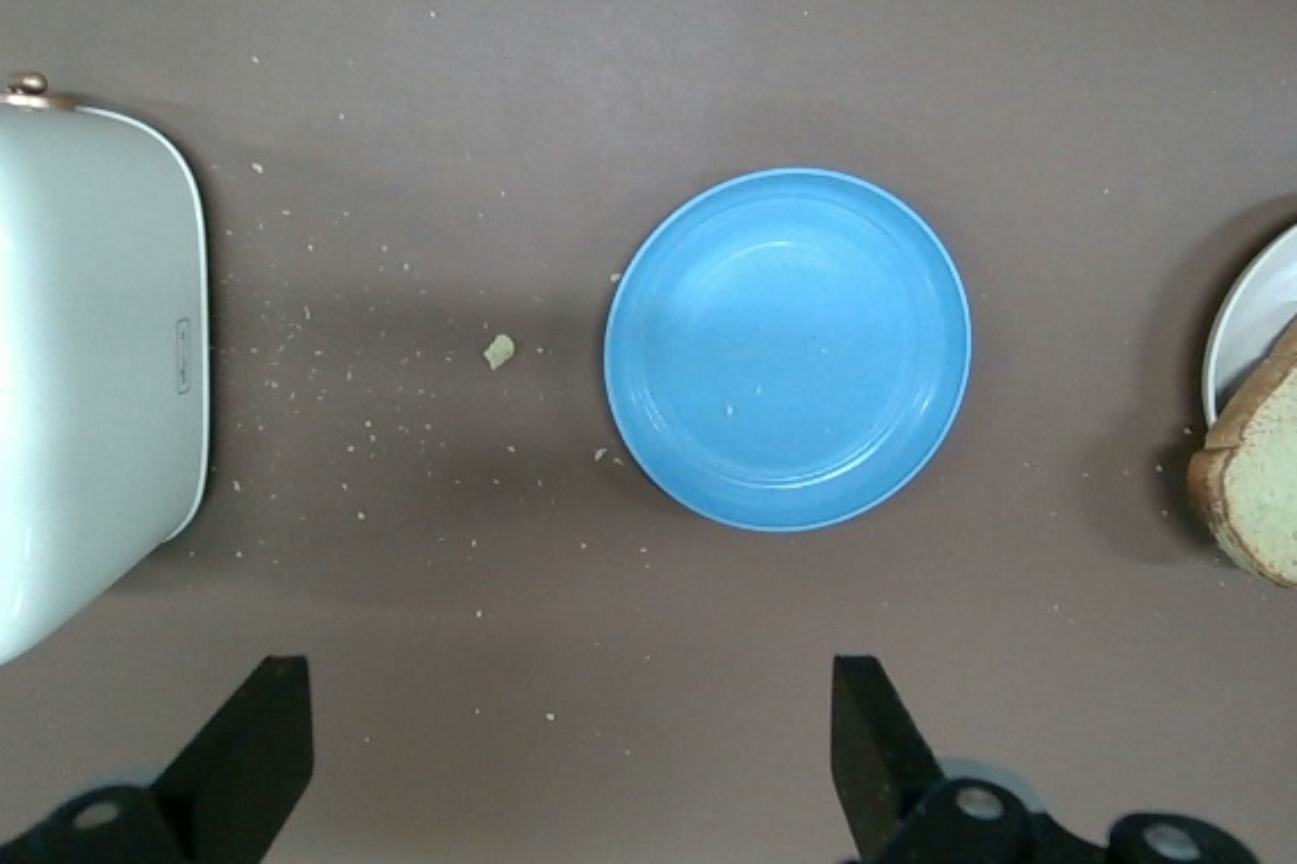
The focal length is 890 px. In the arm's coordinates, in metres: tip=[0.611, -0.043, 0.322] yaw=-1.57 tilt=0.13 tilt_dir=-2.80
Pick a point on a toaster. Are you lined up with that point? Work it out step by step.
Toaster: at (53, 397)
Where the gripper would land: (582, 327)
Offset right in the picture ≈ -0.197 m
Offset up in the picture ≈ 0.010 m, ignoring height (the point only appears below the landing spot because of the viewpoint)
Picture right, in the arm's axes = (cos(yaw), sin(yaw)) = (cos(-1.57), sin(-1.57)) = (0.001, -1.000)
Picture up, in the arm's axes = (-sin(yaw), cos(yaw)) = (1.000, 0.001)
Move = offset right × picture right + offset up × picture up = -0.197 × (0.001, -1.000) + 0.010 × (1.000, 0.001) = (0.010, 0.197) m
Goal = tip + move = (0.611, -0.043) + (0.010, 0.197) = (0.621, 0.154) m
Length of the move = √(0.010² + 0.197²) = 0.197 m
Lined up (within 0.02 m)? 0.197 ≥ 0.02, so no
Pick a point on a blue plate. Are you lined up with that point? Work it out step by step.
Blue plate: at (787, 347)
Where the gripper would land: (582, 327)
Offset right in the picture ≈ 0.112 m
Offset up in the picture ≈ -0.014 m
Picture right, in the arm's axes = (cos(yaw), sin(yaw)) = (cos(-1.57), sin(-1.57)) = (0.001, -1.000)
Picture up, in the arm's axes = (-sin(yaw), cos(yaw)) = (1.000, 0.001)
Move = offset right × picture right + offset up × picture up = 0.112 × (0.001, -1.000) + (-0.014) × (1.000, 0.001) = (-0.014, -0.112) m
Goal = tip + move = (0.611, -0.043) + (-0.014, -0.112) = (0.597, -0.155) m
Length of the move = √((-0.014)² + (-0.112)²) = 0.113 m
Lined up (within 0.02 m)? 0.113 ≥ 0.02, so no
